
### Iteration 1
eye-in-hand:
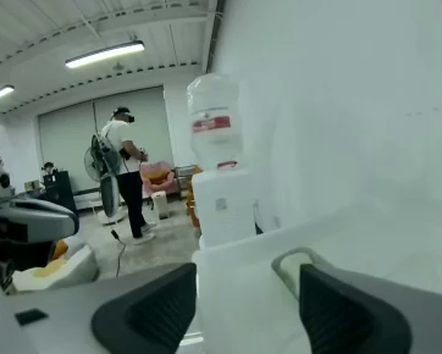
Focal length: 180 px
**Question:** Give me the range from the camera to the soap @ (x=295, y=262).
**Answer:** around 25.6 centimeters


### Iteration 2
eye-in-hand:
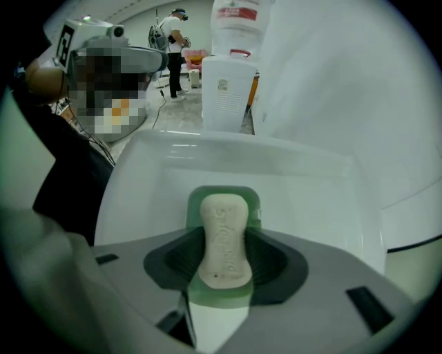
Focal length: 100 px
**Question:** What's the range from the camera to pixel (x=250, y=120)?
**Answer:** around 137.9 centimeters

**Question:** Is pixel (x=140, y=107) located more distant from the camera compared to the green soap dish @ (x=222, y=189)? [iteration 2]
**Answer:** yes

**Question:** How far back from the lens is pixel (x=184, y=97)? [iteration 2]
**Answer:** around 161.4 centimeters


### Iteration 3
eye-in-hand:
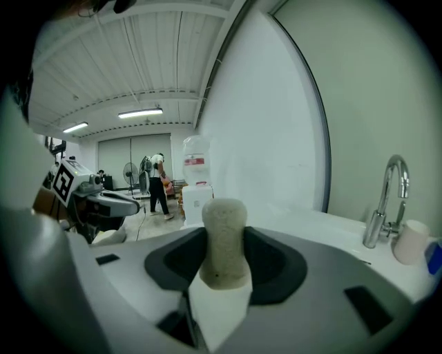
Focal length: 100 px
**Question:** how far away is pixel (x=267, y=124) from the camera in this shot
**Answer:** around 57.9 centimeters

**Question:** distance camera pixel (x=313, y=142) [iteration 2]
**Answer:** around 34.2 centimeters

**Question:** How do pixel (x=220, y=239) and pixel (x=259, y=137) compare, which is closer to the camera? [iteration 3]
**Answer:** pixel (x=220, y=239)

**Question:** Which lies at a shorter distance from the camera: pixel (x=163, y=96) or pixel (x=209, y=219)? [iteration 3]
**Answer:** pixel (x=209, y=219)

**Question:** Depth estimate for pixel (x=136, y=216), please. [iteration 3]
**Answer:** around 203.3 centimeters

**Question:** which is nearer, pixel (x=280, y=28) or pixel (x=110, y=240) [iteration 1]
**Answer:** pixel (x=280, y=28)

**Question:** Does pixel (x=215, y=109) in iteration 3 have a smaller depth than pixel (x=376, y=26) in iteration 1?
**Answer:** no

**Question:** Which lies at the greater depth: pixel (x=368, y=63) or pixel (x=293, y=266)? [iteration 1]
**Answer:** pixel (x=368, y=63)

